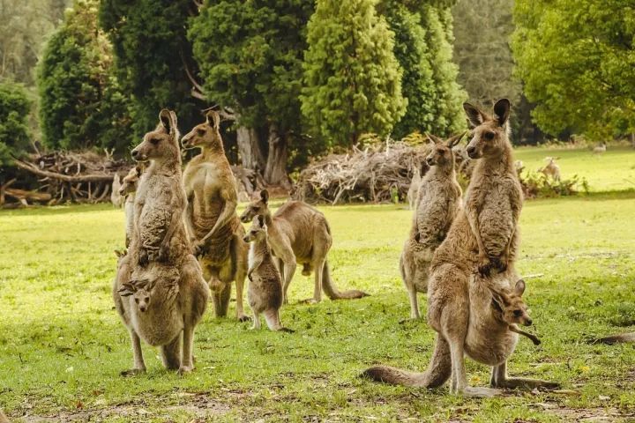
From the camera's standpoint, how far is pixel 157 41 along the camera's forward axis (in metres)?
40.8

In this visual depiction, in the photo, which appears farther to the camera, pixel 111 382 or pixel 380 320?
pixel 380 320

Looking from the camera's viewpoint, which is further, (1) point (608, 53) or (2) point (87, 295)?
(1) point (608, 53)

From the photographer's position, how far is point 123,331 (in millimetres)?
10930

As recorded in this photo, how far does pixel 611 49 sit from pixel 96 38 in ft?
87.8

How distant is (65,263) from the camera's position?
18469mm

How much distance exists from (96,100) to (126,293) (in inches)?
1599

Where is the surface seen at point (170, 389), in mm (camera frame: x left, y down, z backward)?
(1112, 1353, -7418)

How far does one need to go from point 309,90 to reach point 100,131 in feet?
46.0

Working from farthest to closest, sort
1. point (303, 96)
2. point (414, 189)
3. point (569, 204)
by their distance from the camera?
point (303, 96), point (569, 204), point (414, 189)

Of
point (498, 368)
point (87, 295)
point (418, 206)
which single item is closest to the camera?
point (498, 368)

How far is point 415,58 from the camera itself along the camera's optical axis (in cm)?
4103

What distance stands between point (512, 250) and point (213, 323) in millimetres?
5168

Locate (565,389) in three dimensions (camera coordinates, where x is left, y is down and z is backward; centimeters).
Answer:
(-170, 122, -671)

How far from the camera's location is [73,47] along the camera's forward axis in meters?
45.9

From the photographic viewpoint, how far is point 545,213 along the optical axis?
25.2 m

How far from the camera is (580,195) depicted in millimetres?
30891

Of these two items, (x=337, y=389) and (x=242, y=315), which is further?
(x=242, y=315)

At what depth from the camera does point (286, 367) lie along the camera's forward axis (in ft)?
27.1

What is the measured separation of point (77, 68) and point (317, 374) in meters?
40.5

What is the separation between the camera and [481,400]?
6430 millimetres

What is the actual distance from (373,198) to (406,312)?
2064 centimetres

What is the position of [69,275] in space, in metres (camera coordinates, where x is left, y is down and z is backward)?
(4.22, 1.09, -16.64)
